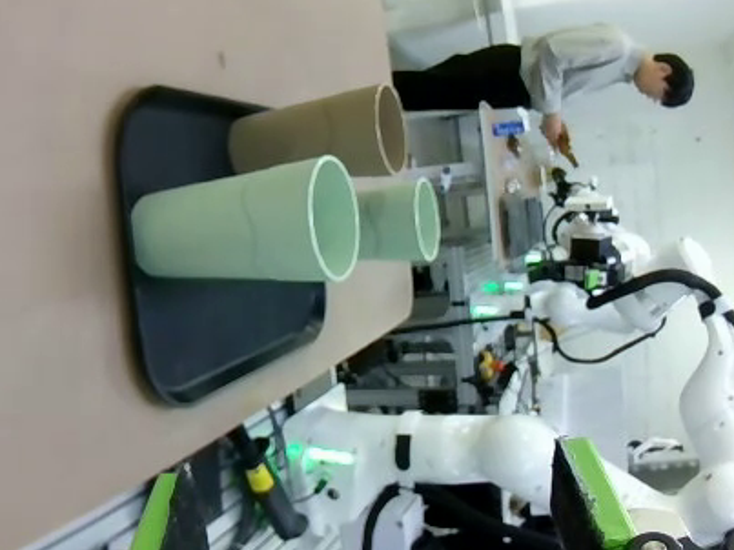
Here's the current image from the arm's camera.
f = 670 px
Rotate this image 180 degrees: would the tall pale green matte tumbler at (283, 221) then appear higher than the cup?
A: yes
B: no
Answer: A
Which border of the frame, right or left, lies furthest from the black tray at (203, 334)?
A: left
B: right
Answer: B
